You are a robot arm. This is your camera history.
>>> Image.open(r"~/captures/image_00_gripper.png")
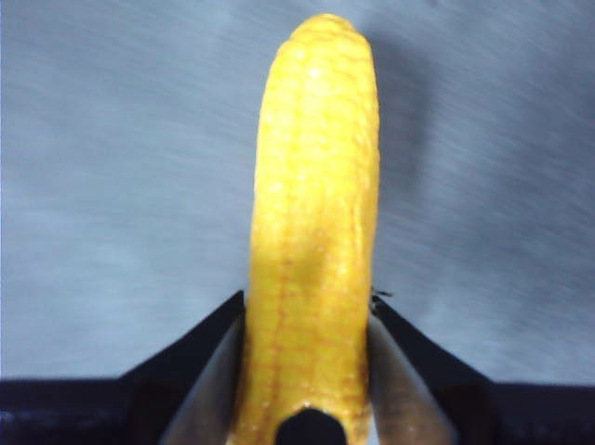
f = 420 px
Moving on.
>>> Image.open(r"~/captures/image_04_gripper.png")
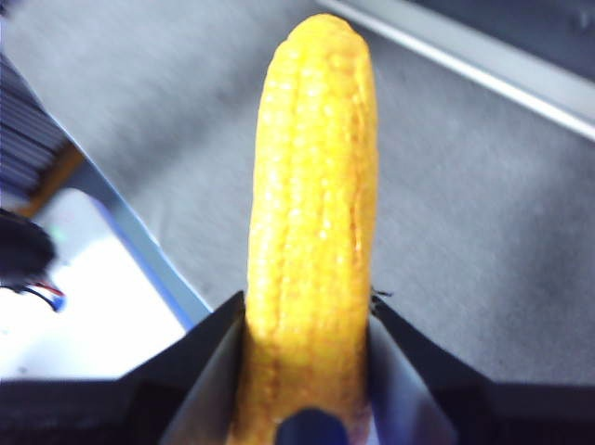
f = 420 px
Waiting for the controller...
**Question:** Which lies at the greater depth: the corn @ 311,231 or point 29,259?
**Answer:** Point 29,259.

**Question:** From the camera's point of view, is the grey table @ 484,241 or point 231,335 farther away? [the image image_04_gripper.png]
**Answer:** The grey table @ 484,241.

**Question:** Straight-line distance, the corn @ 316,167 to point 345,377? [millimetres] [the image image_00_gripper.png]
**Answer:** 50 millimeters.

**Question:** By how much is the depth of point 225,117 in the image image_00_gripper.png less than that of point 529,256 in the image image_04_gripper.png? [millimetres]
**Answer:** 115 millimeters.

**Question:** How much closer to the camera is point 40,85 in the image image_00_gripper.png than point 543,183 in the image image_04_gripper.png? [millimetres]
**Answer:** 120 millimeters.

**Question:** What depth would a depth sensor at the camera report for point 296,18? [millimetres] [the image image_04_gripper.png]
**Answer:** 417 millimeters.

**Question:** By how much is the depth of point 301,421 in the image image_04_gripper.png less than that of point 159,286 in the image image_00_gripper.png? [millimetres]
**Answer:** 77 millimeters.

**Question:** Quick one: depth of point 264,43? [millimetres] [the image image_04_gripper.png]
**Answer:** 421 millimeters.

